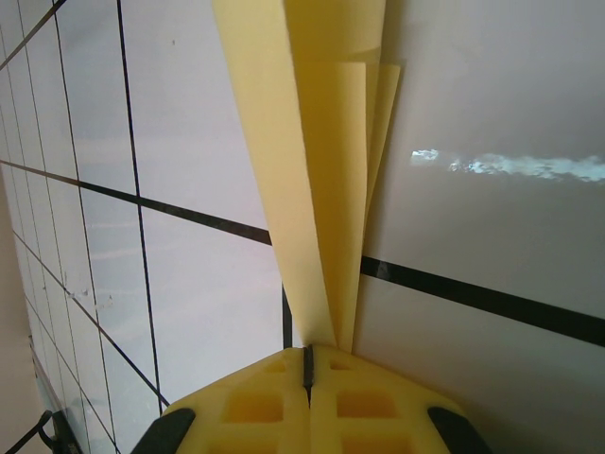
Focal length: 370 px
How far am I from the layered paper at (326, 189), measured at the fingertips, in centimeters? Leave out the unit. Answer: 4.7
